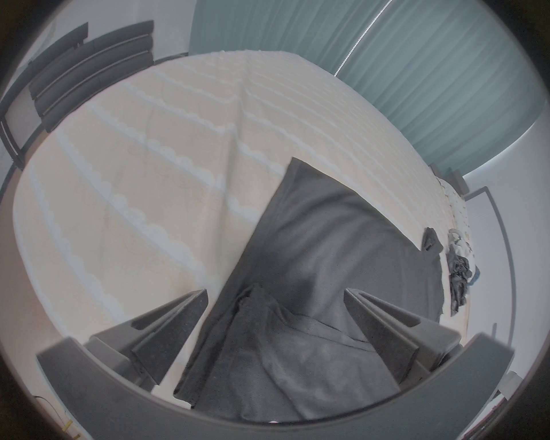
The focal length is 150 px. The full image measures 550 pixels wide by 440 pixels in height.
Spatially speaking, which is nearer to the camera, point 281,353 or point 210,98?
point 281,353

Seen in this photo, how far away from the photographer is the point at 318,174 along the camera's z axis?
7.79 inches

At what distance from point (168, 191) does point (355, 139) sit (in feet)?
1.352

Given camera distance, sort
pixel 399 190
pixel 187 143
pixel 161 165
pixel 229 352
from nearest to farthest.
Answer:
pixel 229 352, pixel 161 165, pixel 187 143, pixel 399 190

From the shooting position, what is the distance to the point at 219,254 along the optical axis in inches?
5.07

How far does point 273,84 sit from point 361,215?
383 mm

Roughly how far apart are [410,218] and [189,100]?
0.554 meters

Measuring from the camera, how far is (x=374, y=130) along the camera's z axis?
17.57 inches

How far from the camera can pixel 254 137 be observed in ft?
0.649

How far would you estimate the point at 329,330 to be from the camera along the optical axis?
0.423ft

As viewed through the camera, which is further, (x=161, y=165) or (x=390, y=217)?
(x=390, y=217)

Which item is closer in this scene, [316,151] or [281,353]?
[281,353]

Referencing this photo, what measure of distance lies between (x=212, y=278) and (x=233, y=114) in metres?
0.231

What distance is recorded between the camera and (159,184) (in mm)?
129

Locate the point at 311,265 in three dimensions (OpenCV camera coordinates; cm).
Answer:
(4.0, 4.8, 15.0)

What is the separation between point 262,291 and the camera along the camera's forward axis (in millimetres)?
124

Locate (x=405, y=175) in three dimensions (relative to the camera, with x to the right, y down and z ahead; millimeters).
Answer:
(473, -159, 409)

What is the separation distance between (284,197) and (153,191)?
143mm

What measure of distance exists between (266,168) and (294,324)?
17.7 centimetres

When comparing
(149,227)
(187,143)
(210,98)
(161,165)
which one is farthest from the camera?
(210,98)

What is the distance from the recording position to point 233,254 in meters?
0.134

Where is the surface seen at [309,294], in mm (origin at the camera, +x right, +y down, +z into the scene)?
(36, 74, 136)

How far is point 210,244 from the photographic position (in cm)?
12.8
